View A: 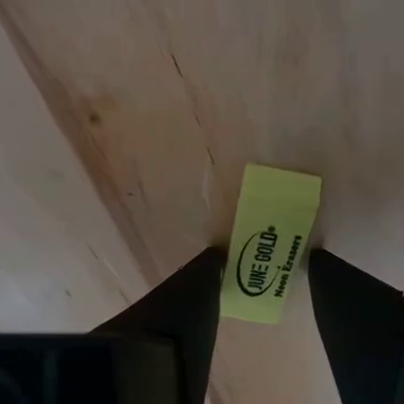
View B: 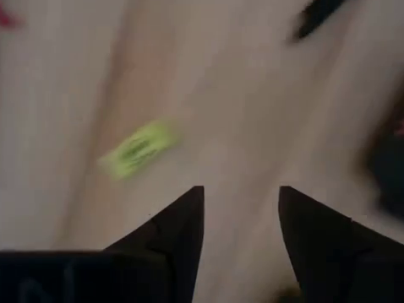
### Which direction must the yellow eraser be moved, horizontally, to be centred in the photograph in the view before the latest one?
left

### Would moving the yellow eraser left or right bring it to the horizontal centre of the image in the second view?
right

